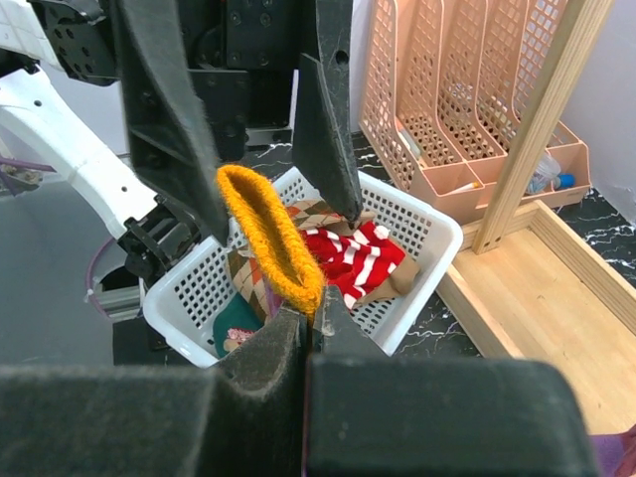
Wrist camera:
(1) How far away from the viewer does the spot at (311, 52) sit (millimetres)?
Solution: 209 millimetres
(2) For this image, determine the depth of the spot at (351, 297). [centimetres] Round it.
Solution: 56 centimetres
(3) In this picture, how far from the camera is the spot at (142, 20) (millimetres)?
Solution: 166 millimetres
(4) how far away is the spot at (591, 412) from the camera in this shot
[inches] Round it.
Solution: 20 inches
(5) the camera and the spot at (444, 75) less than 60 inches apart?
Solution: yes
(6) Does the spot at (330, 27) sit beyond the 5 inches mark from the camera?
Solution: yes
